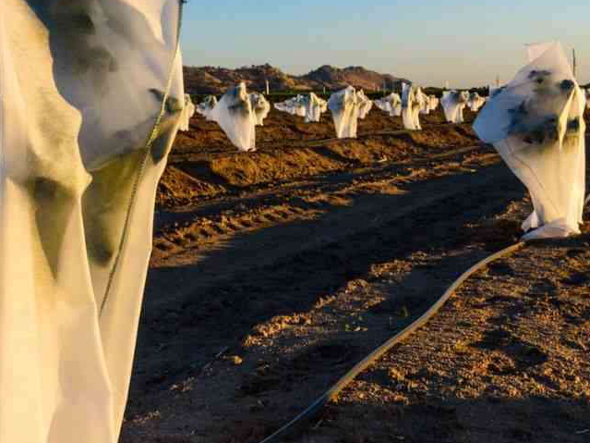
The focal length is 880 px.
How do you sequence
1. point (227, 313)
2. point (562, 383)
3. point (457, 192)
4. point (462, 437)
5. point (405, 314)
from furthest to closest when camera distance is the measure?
point (457, 192) → point (227, 313) → point (405, 314) → point (562, 383) → point (462, 437)

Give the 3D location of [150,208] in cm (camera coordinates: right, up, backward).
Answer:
(-47, 4, -290)

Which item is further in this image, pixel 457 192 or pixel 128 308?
pixel 457 192

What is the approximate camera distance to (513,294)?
7814mm

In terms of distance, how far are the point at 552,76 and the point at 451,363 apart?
5386 millimetres

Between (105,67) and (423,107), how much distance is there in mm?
58767

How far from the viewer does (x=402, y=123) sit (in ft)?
159

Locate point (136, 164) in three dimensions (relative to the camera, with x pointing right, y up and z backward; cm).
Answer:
(-50, 18, -277)

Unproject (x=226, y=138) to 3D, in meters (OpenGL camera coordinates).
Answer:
(-2.64, 3.24, -34.16)

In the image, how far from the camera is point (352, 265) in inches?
432

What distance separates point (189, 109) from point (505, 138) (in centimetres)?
2794

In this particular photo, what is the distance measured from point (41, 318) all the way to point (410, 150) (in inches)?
1188

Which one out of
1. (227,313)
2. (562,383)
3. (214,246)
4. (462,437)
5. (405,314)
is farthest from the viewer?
(214,246)

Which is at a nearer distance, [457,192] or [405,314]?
[405,314]

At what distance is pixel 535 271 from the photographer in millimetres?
8815

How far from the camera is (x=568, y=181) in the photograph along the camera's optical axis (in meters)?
10.4

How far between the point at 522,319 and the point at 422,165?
1851 cm

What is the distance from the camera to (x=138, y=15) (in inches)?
107

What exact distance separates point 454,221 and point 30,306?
485 inches

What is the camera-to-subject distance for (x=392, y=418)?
193 inches

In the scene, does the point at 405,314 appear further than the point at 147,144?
Yes

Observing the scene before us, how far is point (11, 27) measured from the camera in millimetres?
2474

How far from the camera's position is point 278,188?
19.2 metres
